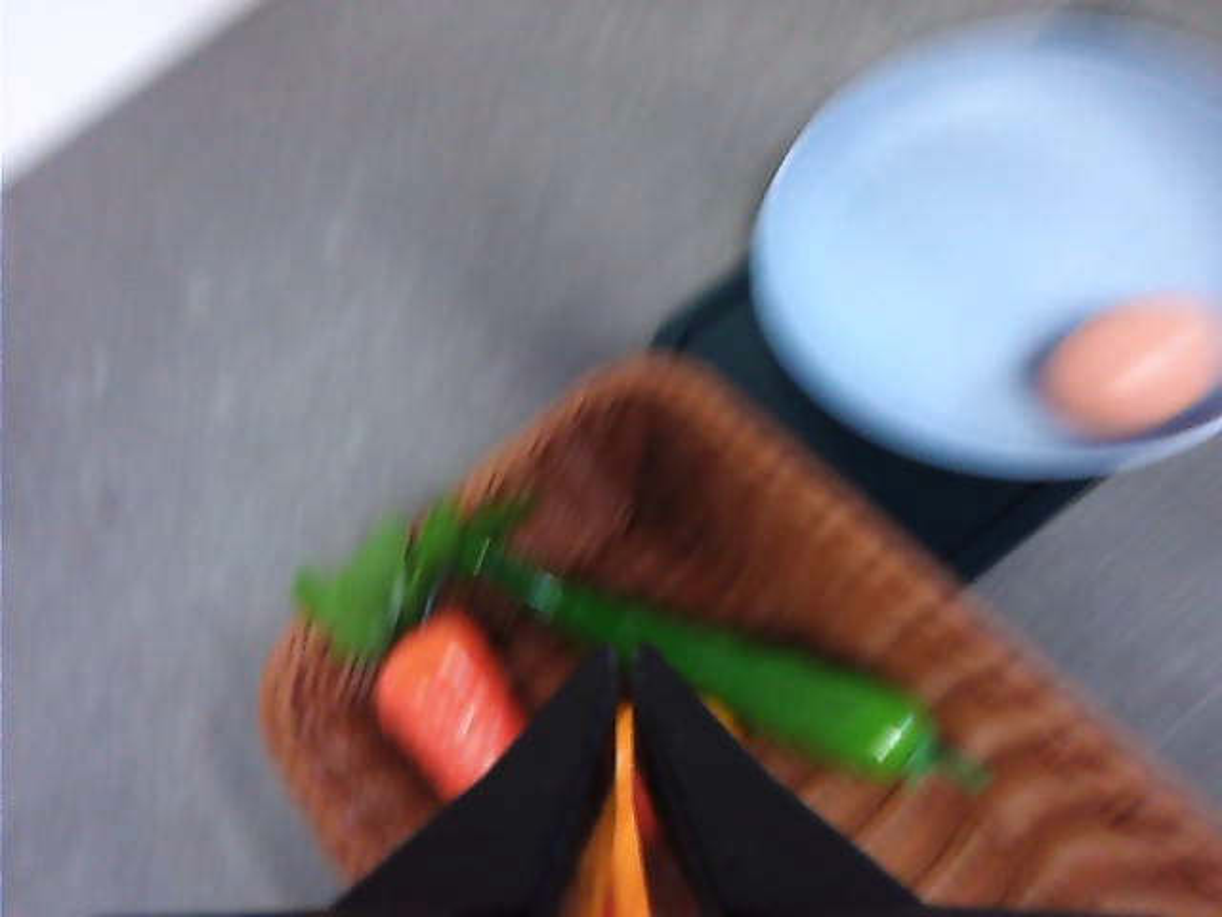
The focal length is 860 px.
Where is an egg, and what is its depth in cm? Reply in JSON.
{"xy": [1142, 362], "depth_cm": 30.6}
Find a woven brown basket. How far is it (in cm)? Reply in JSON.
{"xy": [676, 501], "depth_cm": 34.3}
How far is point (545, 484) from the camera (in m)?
0.324
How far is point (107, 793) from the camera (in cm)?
38.1
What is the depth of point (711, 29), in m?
0.476
